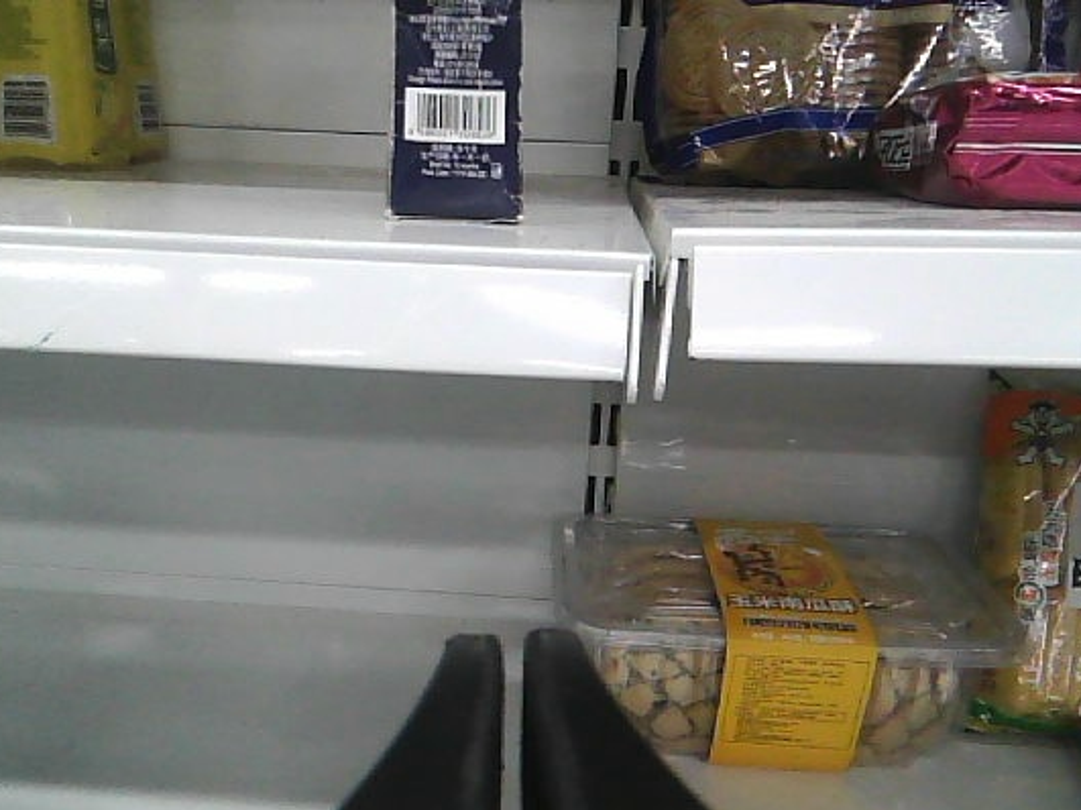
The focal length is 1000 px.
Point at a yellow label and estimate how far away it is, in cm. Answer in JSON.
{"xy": [772, 640], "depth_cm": 49.3}
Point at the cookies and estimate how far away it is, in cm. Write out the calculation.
Position in the image: (772, 86)
Edges: (655, 90), (895, 95)
Size in the image = sqrt((895 - 655)^2 + (95 - 90)^2) = 240 px
Real size ≈ 11.0 cm
Distance from the camera = focal length * real size / size in the image = 1000 * 11.0 / 240 = 45.8 cm
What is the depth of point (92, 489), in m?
0.68
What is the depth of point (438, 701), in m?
0.10
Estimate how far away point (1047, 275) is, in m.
0.24
